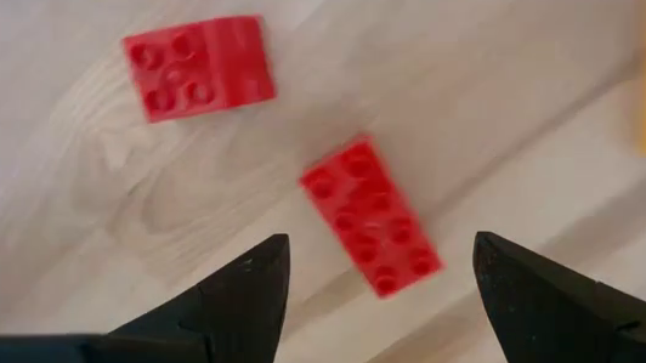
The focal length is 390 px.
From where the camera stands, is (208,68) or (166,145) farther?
(166,145)

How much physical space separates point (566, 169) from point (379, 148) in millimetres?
84

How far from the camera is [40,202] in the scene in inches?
7.30

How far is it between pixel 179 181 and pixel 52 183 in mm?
58

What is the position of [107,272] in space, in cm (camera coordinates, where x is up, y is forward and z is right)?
(-4.4, 19.5, -10.4)

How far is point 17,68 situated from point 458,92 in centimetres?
18.2

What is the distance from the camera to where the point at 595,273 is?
0.18 meters

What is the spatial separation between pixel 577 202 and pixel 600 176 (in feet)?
0.05

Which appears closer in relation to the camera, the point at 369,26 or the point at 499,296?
the point at 499,296

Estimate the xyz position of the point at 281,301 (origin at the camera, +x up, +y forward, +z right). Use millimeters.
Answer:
(-29, 97, -10)

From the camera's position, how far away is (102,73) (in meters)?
0.17

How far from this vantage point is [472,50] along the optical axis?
155mm

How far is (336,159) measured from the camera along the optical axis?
0.15 meters

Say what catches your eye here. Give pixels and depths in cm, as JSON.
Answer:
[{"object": "square red block", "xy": [196, 66], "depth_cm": 14.4}, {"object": "long red block", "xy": [372, 213], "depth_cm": 15.6}]

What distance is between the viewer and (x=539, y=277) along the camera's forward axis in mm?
73

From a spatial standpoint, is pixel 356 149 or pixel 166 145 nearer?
pixel 356 149

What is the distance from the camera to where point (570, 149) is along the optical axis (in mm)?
165

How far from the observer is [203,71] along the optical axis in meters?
0.14
